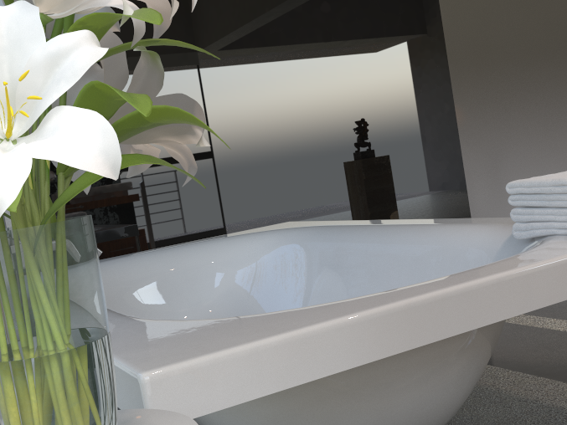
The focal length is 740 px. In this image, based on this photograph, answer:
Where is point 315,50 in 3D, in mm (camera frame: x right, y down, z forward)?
(206, -1052, 4820)

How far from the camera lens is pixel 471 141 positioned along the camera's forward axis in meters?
5.43

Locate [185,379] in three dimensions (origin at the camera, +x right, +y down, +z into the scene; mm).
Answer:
(-141, 239, 1062)

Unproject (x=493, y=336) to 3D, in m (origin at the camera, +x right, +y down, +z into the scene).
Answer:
(0.47, 0.28, 1.68)

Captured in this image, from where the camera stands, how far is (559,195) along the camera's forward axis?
5.48ft

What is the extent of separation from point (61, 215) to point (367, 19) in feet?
14.6

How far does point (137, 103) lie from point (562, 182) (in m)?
1.21

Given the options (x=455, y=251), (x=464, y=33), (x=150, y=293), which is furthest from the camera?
(x=464, y=33)

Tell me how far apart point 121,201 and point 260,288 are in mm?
1560

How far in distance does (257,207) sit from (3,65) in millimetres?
3939

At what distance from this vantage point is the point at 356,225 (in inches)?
106

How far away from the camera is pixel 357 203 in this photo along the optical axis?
16.2ft

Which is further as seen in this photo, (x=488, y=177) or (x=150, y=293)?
(x=488, y=177)

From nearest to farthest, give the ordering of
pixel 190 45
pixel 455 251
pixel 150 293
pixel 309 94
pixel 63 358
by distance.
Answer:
pixel 63 358 < pixel 190 45 < pixel 455 251 < pixel 150 293 < pixel 309 94

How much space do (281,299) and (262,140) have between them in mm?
1925

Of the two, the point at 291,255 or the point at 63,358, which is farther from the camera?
the point at 291,255

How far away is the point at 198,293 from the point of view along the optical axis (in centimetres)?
292

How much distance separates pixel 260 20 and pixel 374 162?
3.99 ft

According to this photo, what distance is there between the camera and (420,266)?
7.41 feet

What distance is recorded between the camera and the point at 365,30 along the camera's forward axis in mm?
5011

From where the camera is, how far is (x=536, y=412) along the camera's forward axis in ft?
6.58

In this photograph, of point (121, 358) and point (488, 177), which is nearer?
point (121, 358)

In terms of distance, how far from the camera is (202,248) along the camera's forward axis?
9.84ft
